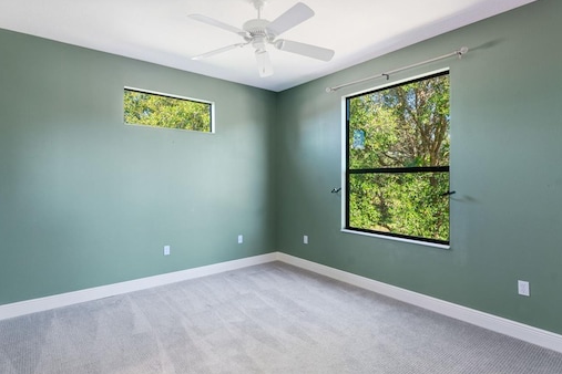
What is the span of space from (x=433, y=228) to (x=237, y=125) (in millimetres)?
2758

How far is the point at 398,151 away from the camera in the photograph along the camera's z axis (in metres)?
3.53

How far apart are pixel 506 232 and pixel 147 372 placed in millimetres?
2889

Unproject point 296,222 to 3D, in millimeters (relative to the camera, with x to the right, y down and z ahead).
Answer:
(210, 516, 4657)

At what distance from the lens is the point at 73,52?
3106 millimetres

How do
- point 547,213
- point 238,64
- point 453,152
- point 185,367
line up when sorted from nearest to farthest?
point 185,367 < point 547,213 < point 453,152 < point 238,64

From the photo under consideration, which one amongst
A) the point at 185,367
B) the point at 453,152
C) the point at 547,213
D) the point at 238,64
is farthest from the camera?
the point at 238,64

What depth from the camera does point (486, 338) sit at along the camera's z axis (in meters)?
2.63

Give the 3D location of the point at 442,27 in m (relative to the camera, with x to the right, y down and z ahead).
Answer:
(1.44, -1.43, 2.92)

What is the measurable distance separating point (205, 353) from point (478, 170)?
268 cm

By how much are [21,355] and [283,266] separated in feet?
10.0

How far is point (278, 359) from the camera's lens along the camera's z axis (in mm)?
2262

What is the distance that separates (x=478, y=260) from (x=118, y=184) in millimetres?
3568

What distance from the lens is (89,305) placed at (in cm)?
309

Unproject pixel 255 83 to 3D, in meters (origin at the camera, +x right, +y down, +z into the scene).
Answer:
(-0.37, -1.48, 4.53)

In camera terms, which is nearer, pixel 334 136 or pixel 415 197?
pixel 415 197

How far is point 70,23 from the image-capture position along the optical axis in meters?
2.68

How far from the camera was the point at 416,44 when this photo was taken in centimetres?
325

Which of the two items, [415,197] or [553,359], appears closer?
[553,359]

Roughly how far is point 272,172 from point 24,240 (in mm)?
3123

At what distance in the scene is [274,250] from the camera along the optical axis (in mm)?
4933

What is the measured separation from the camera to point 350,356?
2314 millimetres
